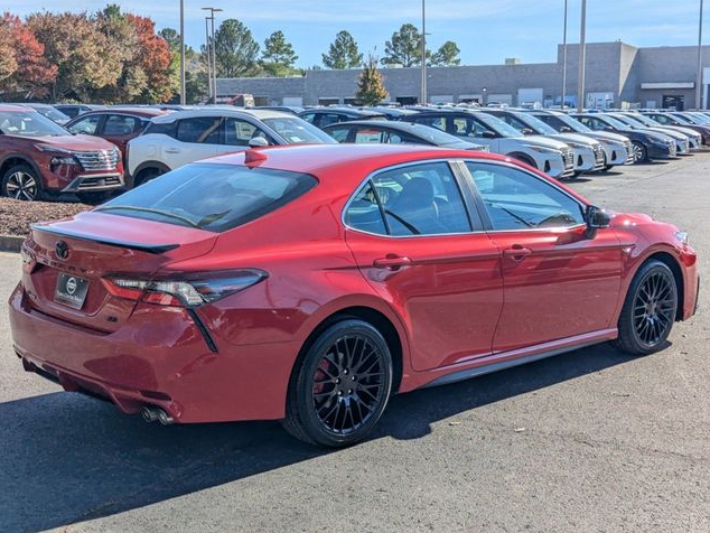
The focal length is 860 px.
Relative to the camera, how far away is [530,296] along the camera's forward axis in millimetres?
5505

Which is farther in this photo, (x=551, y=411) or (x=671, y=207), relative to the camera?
(x=671, y=207)

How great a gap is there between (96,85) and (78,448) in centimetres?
5261

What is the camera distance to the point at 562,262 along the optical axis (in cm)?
569

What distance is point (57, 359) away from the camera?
4505 millimetres

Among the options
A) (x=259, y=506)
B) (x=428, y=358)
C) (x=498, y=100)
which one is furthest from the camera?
(x=498, y=100)

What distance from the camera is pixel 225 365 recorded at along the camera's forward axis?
4.18 m

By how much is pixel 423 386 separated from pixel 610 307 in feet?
5.91

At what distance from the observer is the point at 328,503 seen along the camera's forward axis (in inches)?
162

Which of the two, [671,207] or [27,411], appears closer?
[27,411]

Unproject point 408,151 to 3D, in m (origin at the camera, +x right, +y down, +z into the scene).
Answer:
(0.34, -0.72, 5.40)

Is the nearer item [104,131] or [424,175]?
[424,175]

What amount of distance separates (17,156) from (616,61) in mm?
65972

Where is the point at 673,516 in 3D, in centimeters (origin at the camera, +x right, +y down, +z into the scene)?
(149, 117, 401)

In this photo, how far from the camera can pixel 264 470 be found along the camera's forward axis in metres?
4.50

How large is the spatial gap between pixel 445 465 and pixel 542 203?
218 cm

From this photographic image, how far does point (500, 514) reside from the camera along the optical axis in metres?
4.01

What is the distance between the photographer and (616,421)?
17.0 ft

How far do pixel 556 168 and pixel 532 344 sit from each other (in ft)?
48.0

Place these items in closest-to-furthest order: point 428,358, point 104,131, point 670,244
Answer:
point 428,358
point 670,244
point 104,131

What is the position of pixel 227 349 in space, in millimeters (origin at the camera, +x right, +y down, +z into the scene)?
(-620, 407, 4171)

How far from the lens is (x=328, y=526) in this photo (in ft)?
12.8

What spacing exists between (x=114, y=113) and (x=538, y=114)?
45.7ft
